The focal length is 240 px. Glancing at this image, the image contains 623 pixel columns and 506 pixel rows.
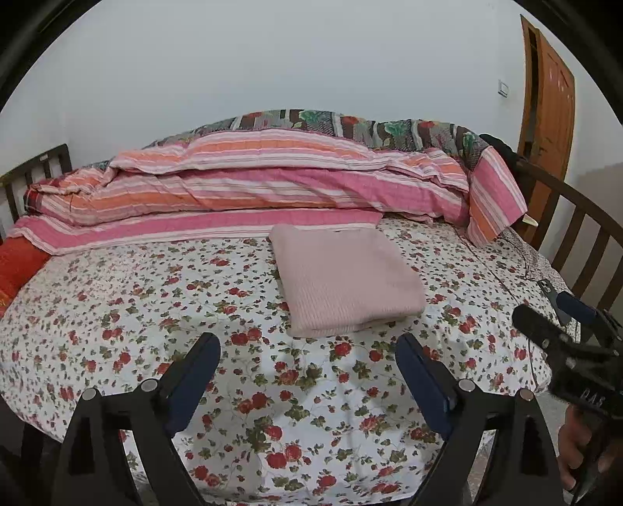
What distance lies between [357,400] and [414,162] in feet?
2.15

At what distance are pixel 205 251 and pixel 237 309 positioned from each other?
0.20 m

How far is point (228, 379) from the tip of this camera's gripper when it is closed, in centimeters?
18.2

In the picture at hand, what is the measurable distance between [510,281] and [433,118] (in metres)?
0.62

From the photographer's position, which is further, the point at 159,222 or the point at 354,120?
the point at 354,120

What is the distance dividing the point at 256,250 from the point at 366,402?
36.1 centimetres

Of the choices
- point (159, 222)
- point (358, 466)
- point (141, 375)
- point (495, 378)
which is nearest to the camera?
point (358, 466)

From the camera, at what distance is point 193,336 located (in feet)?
0.96

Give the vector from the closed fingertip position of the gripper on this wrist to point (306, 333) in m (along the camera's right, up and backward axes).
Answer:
(-0.002, -0.046, -0.167)

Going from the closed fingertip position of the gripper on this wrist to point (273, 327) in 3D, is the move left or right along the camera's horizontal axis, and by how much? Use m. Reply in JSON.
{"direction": "left", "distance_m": 0.046}

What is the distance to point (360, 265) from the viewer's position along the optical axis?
0.37m

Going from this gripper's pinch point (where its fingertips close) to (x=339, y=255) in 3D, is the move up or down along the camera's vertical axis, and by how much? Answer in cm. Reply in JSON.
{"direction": "up", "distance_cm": 5.8}

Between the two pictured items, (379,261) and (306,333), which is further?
(379,261)

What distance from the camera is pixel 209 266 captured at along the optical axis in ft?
1.42

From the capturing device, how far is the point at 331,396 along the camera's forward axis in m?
0.25

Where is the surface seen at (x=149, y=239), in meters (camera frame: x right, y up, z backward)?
(-0.389, 0.074, -0.495)

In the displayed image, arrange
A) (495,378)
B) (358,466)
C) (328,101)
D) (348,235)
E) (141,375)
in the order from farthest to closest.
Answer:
(328,101) → (348,235) → (495,378) → (141,375) → (358,466)

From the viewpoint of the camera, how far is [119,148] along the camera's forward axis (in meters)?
0.65

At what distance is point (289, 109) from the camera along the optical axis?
24.51 inches

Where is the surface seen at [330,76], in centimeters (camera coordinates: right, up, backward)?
(7.3, 62.4, -58.7)

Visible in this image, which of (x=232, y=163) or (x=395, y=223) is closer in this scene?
(x=232, y=163)

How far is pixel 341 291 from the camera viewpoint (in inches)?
12.72

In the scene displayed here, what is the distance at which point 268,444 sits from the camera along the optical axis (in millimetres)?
213

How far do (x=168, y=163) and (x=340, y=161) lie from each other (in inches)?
17.54

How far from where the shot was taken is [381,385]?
10.24 inches

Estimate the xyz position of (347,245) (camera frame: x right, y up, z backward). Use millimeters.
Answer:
(72, 45, -433)

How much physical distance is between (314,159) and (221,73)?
0.49m
